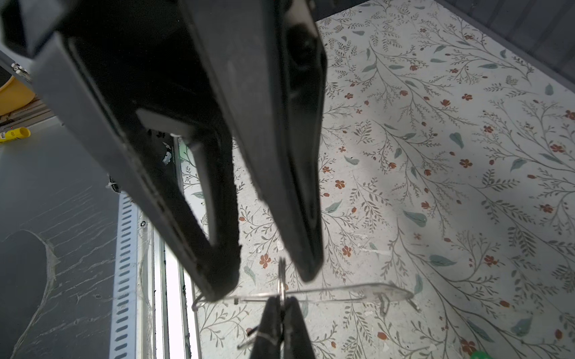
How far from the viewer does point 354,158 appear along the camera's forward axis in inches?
15.94

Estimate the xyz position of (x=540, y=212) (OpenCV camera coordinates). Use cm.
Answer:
(34.9, 4.3, 31.9)

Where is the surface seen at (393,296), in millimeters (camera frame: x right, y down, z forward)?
(138, 144, 297)

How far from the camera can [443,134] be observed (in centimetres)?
40.0

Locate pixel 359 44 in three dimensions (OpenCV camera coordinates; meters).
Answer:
(0.174, -0.306, 0.552)

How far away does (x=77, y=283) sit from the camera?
1.204 feet

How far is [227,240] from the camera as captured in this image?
0.085 metres

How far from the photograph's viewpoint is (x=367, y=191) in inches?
14.62

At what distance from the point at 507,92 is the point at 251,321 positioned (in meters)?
0.570

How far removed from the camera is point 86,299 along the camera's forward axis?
353 mm

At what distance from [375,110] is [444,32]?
0.897ft

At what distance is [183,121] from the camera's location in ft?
0.278

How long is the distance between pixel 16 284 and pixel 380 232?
62.1 cm

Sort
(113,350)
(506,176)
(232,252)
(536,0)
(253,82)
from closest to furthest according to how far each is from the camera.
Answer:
(253,82) → (232,252) → (113,350) → (506,176) → (536,0)

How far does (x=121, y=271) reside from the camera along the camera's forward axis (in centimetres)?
36.7

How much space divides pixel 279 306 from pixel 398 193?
1.086 feet

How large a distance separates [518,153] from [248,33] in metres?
0.489

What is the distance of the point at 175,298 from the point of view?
33.7 cm

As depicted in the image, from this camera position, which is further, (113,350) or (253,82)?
(113,350)

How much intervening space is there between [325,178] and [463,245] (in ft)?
0.695

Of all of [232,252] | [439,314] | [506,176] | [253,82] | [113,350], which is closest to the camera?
[253,82]

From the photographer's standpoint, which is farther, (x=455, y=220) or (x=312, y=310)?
(x=455, y=220)
